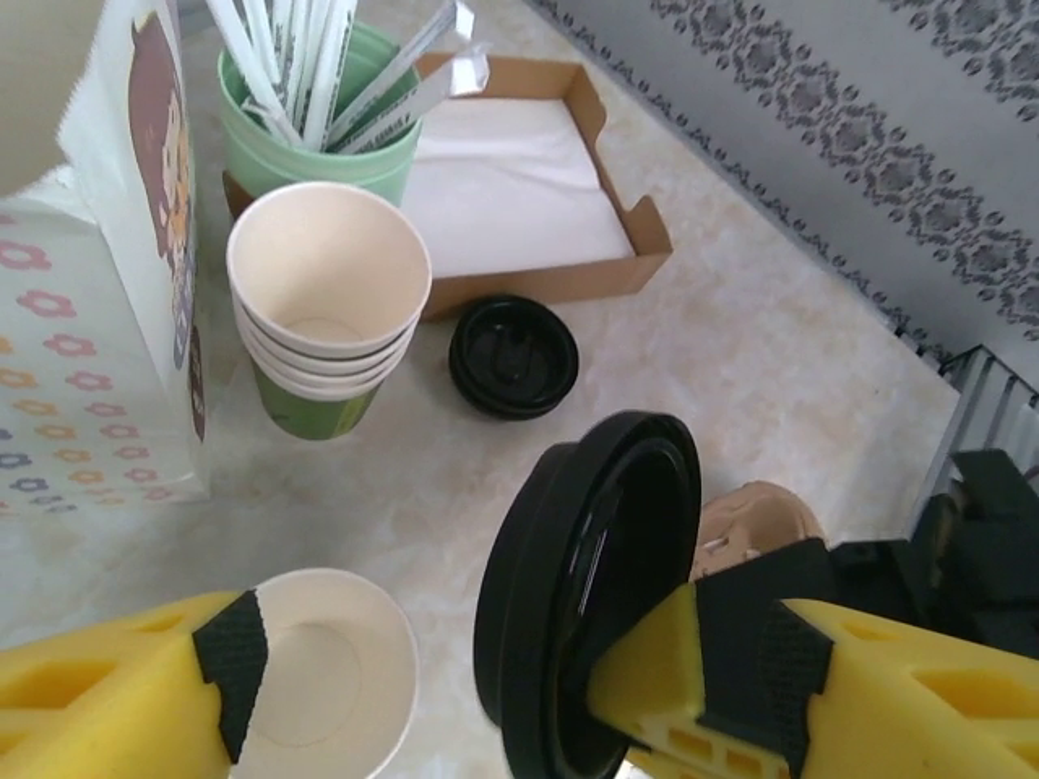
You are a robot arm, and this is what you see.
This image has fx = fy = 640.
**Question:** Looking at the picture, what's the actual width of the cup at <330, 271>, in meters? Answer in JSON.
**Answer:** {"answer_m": 0.088}

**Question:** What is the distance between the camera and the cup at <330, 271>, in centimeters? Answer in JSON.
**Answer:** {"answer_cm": 34.4}

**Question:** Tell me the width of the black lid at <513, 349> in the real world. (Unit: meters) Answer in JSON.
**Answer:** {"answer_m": 0.087}

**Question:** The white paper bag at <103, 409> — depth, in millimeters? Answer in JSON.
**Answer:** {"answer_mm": 242}

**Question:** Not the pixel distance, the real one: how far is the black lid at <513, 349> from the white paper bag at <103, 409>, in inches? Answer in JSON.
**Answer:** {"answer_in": 10.6}

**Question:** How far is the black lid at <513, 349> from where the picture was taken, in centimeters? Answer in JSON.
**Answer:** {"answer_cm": 45.5}

